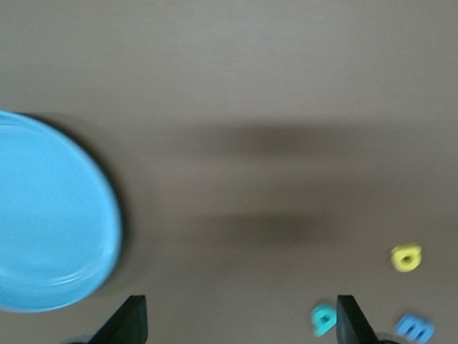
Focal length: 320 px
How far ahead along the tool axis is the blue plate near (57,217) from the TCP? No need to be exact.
16 centimeters
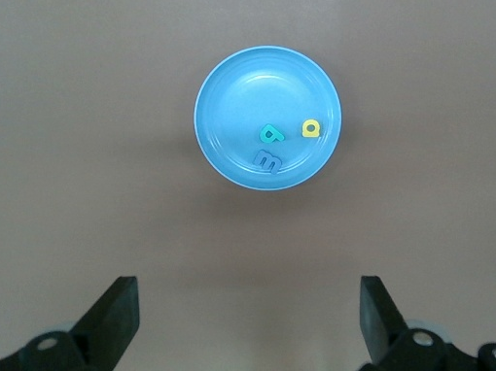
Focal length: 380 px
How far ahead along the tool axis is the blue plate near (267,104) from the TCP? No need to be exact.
37 centimeters
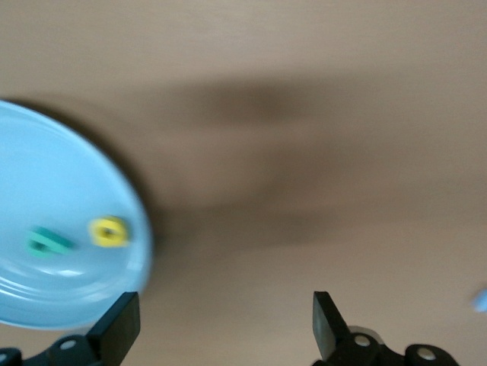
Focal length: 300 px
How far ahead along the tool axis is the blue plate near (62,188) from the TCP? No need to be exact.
7 centimeters
